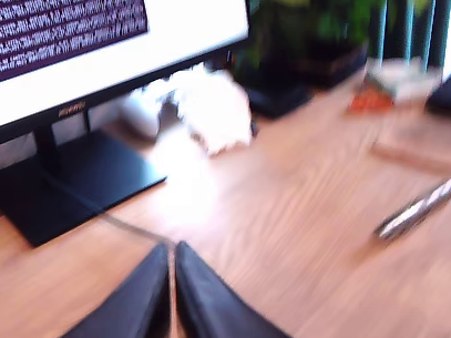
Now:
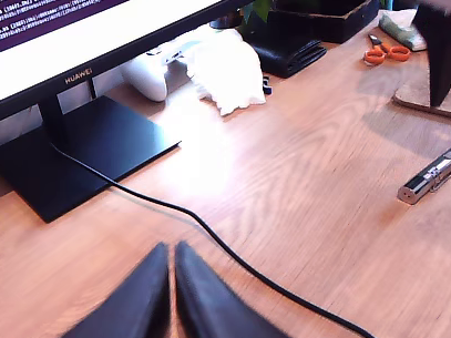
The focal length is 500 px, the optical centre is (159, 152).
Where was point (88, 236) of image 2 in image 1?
[71, 262]
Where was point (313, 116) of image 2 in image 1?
[296, 158]
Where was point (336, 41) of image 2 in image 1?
[322, 89]
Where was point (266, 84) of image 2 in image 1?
[253, 125]
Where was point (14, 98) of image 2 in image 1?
[10, 125]
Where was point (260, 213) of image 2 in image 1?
[240, 247]
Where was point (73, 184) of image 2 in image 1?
[62, 212]
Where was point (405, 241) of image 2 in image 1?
[375, 278]
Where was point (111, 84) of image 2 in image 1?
[106, 120]
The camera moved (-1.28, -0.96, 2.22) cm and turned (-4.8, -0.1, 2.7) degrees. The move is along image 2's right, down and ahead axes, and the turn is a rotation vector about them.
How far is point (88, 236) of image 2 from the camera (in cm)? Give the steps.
In image 1: (71, 262)
Lens distortion: small
Without the rotation = (71, 262) rotated by (4.8, 0.1, -2.7) degrees = (77, 223)
Disparity in y = 223 - 236 = -13 px
Pixels from centre = 223 - 152 = 71 px
Depth = (focal length · move down - pixels from centre · move ahead) / disparity = (500 · (-0.96) - 71 · 2.22) / (-13) = (-480 - 157.62) / (-13) = -637.62 / (-13) = 49.0 cm
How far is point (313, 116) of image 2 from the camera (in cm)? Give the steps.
In image 1: (296, 158)
Lens distortion: small
Without the rotation = (296, 158) rotated by (4.8, 0.1, -2.7) degrees = (297, 110)
Disparity in x = 297 - 313 = -16 px
Pixels from centre = 297 - 159 = 138 px
Depth = (focal length · move right - pixels from centre · move ahead) / disparity = (500 · (-1.28) - 138 · 2.22) / (-16) = (-640 - 306.36) / (-16) = -946.36 / (-16) = 59.1 cm
